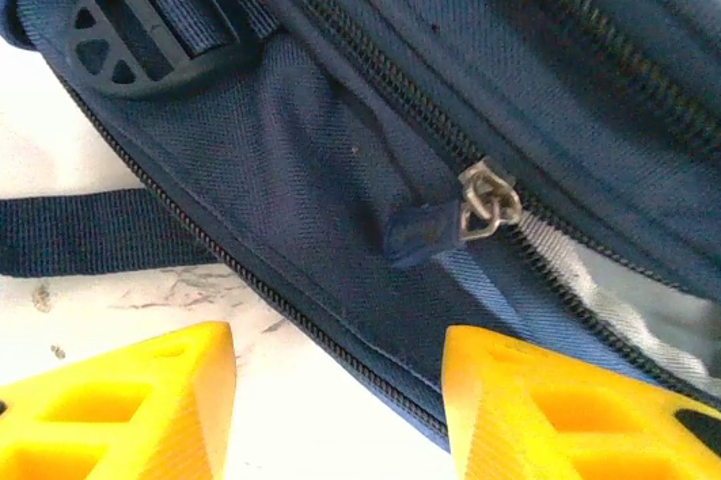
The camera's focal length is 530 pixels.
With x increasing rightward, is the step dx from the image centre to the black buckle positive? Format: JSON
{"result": "no"}
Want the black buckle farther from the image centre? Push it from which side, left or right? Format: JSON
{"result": "right"}
